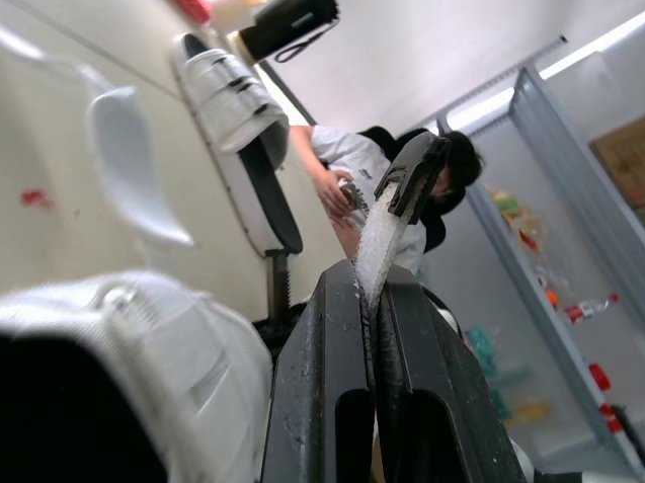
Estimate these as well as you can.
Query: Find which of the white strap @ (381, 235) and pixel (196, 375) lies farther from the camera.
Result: pixel (196, 375)
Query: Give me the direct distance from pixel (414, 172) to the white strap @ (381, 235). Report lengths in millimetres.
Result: about 14 mm
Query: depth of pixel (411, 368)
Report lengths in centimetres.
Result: about 6.0 cm
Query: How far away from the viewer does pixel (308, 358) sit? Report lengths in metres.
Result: about 0.065 m
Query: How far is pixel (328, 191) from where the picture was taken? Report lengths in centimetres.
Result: about 103.2 cm
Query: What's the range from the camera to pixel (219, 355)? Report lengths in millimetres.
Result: about 134 mm
